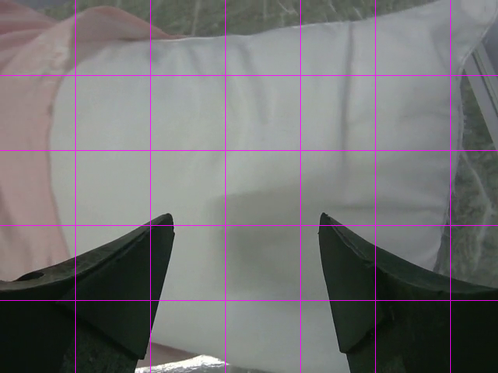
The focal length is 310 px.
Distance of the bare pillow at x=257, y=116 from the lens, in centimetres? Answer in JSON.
{"estimate_cm": 21.0}
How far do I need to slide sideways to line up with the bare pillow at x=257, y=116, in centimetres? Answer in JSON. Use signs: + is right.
{"right_cm": 0.6}
